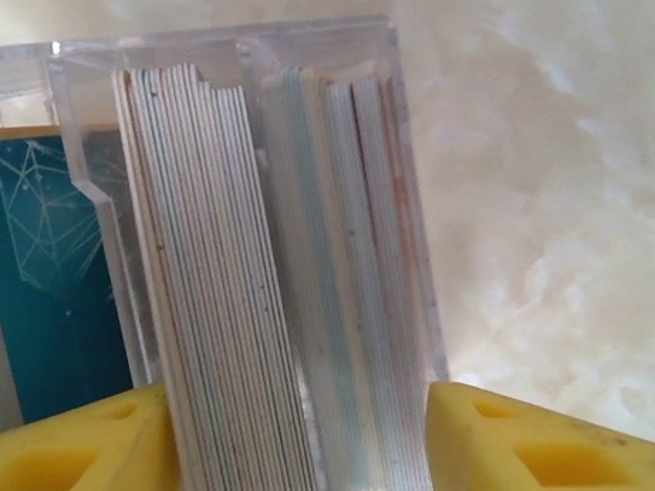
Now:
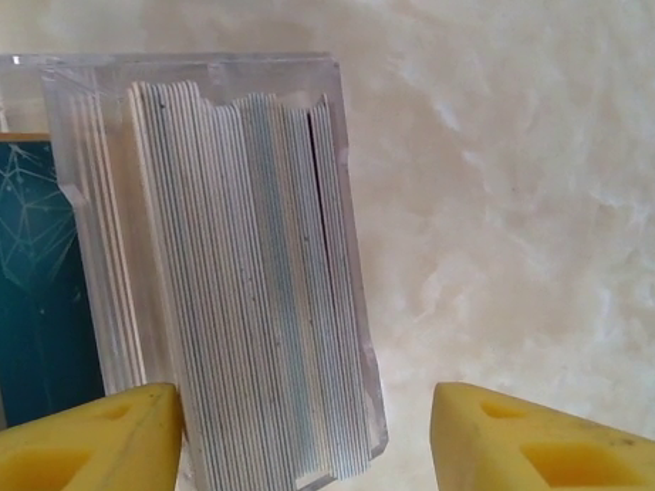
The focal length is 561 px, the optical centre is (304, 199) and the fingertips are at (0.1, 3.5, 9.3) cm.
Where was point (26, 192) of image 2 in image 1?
[46, 190]
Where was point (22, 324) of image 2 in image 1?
[43, 327]
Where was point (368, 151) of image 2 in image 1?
[460, 122]
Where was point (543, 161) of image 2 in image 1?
out of view
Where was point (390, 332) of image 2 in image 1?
[487, 325]
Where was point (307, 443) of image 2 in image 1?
[358, 460]
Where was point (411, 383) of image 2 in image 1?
[513, 381]
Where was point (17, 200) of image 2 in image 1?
[36, 199]
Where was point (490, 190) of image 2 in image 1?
[612, 163]
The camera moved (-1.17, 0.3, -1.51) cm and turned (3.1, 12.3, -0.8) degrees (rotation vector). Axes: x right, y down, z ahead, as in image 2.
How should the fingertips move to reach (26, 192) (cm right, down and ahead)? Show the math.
Match in image 1: (46, 190)
Lens distortion: small
Without the rotation = (46, 190) rotated by (-3.1, -12.3, 0.8) degrees = (-119, 216)
Disparity in x = -119 - 26 = -145 px
Pixels from centre = -119 - 304 = -423 px
Depth = (focal length · move right - pixels from centre · move ahead) / disparity = (561 · (-1.17) - (-423) · (-1.51)) / (-145) = (-656.37 - 638.73) / (-145) = -1295.1 / (-145) = 8.9 cm
Right of the camera = (x - centre x) · depth / focal length = (26 - 304) · 8.9 / 561 = -4.4 cm
Down from the camera = (y - centre y) · depth / focal length = (192 - 199) · 8.9 / 561 = -0.1 cm
From the fingertips = (right, down, depth) - fingertips = (-4.4, -0.1, 8.9) - (0.1, 3.5, 9.3) = (-4.5, -3.6, -0.4) cm
Between the fingers? no
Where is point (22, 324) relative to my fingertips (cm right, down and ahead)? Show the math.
Match in image 1: (43, 327)
Lens distortion: small
Without the rotation = (43, 327) rotated by (-3.1, -12.3, 0.8) degrees = (-131, 375)
Disparity in x = -131 - 22 = -153 px
Pixels from centre = -131 - 304 = -435 px
Depth = (focal length · move right - pixels from centre · move ahead) / disparity = (561 · (-1.17) - (-435) · (-1.51)) / (-153) = (-656.37 - 656.85) / (-153) = -1313.22 / (-153) = 8.6 cm
Right of the camera = (x - centre x) · depth / focal length = (22 - 304) · 8.6 / 561 = -4.3 cm
Down from the camera = (y - centre y) · depth / focal length = (324 - 199) · 8.6 / 561 = 1.9 cm
From the fingertips = (right, down, depth) - fingertips = (-4.3, 1.9, 8.6) - (0.1, 3.5, 9.3) = (-4.4, -1.6, -0.7) cm
Between the fingers? maybe
